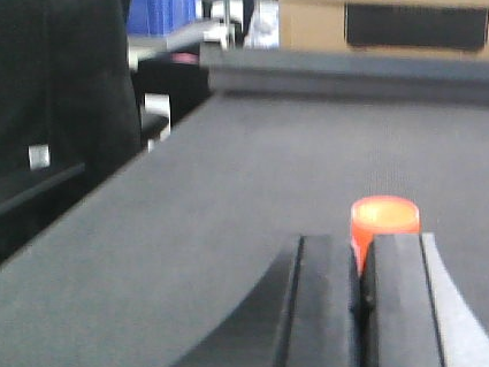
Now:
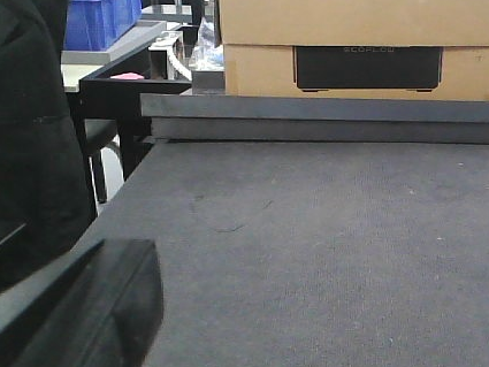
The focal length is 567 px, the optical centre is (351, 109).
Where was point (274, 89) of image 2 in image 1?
[325, 46]
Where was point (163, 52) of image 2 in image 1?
[217, 43]
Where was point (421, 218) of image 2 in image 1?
[466, 150]
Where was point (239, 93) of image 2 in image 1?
[292, 48]
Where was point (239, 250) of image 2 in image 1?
[290, 161]
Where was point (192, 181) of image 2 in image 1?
[245, 118]
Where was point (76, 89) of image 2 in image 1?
[135, 69]
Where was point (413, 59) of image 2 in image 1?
[460, 21]
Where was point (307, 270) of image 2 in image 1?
[355, 177]
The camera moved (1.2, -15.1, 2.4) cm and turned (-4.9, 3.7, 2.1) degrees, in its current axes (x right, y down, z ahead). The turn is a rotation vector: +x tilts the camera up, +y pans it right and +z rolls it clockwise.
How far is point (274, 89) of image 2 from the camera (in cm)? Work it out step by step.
In image 1: (325, 46)
Lens distortion: small
Corrected for the turn = (325, 46) rotated by (4.9, -3.7, -2.1) degrees = (284, -2)
Shift in y = -2 - 89 = -91 px
Pixels from centre = -2 - 109 = -111 px
Depth = (focal length · move down - pixels from centre · move ahead) / shift = (567 · (-15.1) - (-111) · 2.4) / (-91) = (-8561.7 - (-266.4)) / (-91) = -8295.3 / (-91) = 91.2 cm
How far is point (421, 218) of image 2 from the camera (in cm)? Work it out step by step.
In image 1: (466, 150)
Lens distortion: small
Corrected for the turn = (466, 150) rotated by (4.9, -3.7, -2.1) degrees = (429, 98)
Shift in y = 98 - 218 = -120 px
Pixels from centre = 98 - 109 = -11 px
Depth = (focal length · move down - pixels from centre · move ahead) / shift = (567 · (-15.1) - (-11) · 2.4) / (-120) = (-8561.7 - (-26.4)) / (-120) = -8535.3 / (-120) = 71.1 cm
